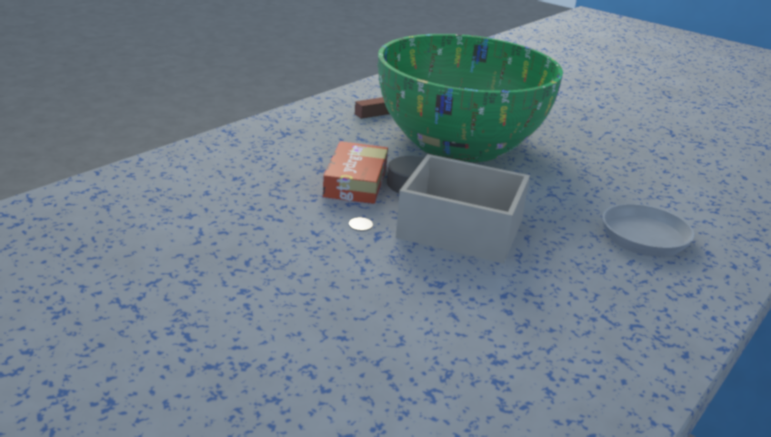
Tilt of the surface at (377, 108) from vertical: 1 degree
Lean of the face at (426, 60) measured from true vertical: 13 degrees
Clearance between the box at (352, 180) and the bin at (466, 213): 4.0 centimeters
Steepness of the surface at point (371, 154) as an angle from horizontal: 0 degrees
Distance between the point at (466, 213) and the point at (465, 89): 16.4 centimeters
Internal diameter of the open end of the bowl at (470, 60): 19.9 centimeters
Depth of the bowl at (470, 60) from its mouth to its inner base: 9.8 centimeters
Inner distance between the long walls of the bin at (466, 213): 8.0 centimeters
